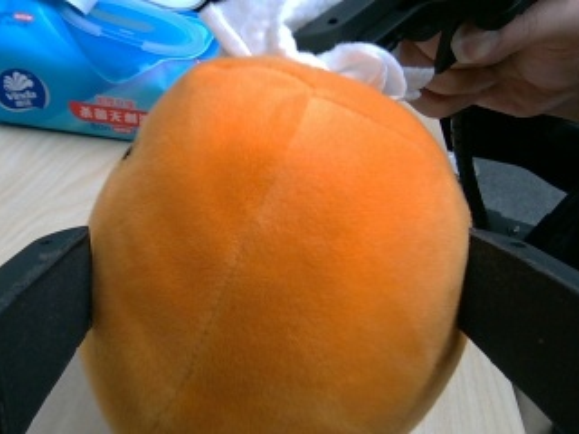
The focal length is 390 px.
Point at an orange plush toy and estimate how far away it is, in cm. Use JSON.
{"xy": [281, 217], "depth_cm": 7.0}
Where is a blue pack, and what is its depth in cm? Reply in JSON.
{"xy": [69, 71], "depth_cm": 24.5}
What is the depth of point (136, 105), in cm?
25.6
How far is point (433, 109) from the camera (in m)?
0.196
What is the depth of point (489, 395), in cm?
17.8
